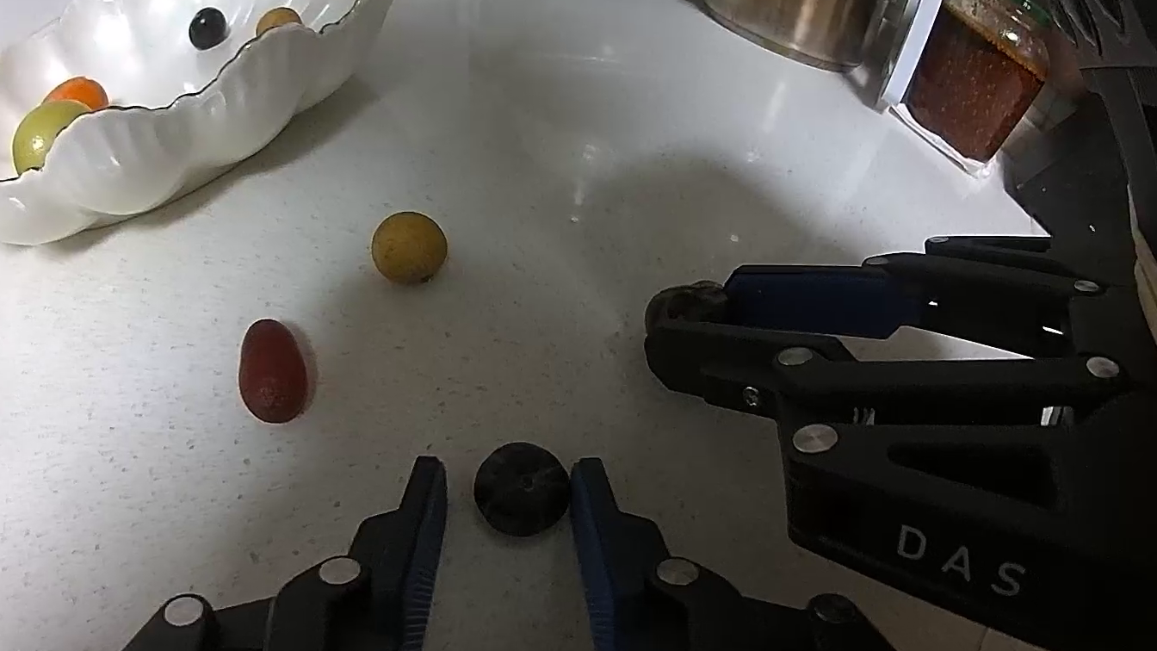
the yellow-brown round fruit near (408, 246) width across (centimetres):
2.4
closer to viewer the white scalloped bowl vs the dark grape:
white scalloped bowl
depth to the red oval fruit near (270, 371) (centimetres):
13.1
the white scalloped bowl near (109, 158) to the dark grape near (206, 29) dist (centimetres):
20.5
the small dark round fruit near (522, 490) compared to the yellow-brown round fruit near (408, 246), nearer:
small dark round fruit
